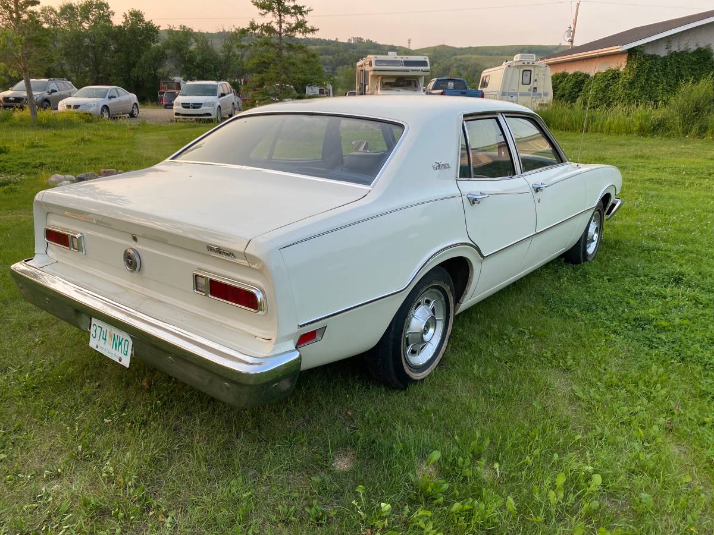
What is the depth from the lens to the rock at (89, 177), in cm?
750.4
